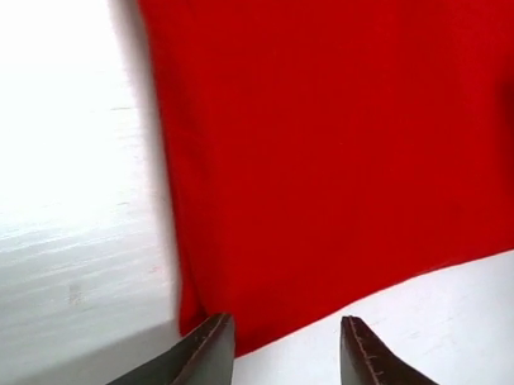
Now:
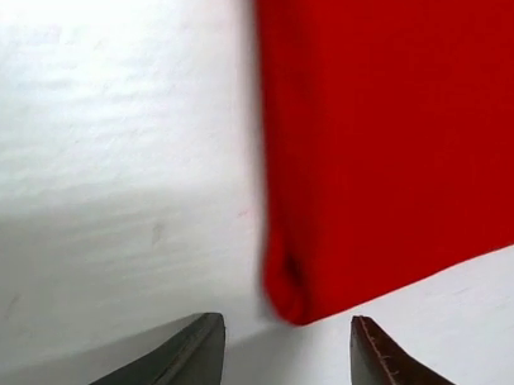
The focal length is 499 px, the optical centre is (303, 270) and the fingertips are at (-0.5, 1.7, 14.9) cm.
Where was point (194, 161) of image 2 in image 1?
[104, 227]
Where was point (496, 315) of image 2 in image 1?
[411, 342]
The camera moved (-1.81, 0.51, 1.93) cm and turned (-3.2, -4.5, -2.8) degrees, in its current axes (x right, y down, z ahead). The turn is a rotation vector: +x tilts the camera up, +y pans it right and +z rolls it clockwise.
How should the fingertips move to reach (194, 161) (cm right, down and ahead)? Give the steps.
Match in image 1: (104, 227)
Lens distortion: small
Without the rotation = (104, 227) rotated by (3.2, 4.5, 2.8) degrees = (150, 192)
Parallax in x = 150 - 194 = -44 px
Pixels from centre = 150 - 303 = -153 px
Depth = (focal length * move right - pixels from centre * move ahead) / parallax = (499 * (-1.81) - (-153) * 1.93) / (-44) = (-903.19 - (-295.29)) / (-44) = -607.9 / (-44) = 13.8 cm
Right of the camera = (x - centre x) * depth / focal length = (194 - 303) * 13.8 / 499 = -3.0 cm
Down from the camera = (y - centre y) * depth / focal length = (161 - 270) * 13.8 / 499 = -3.0 cm
From the fingertips = (right, down, depth) - fingertips = (-3.0, -3.0, 13.8) - (-0.5, 1.7, 14.9) = (-2.5, -4.7, -1.1) cm
If I closed now, would that point be between the fingertips? no
